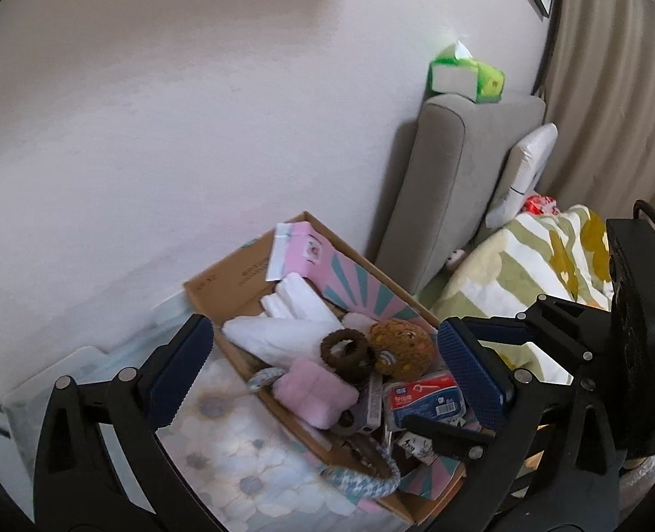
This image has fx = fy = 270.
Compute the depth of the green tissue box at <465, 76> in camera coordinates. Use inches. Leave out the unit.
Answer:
12
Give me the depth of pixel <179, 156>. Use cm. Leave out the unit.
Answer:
22
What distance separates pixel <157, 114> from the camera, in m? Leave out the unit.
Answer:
0.18
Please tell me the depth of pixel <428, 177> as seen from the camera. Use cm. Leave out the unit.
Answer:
37
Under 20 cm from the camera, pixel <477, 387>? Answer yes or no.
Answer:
yes
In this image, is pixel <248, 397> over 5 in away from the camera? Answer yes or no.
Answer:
yes
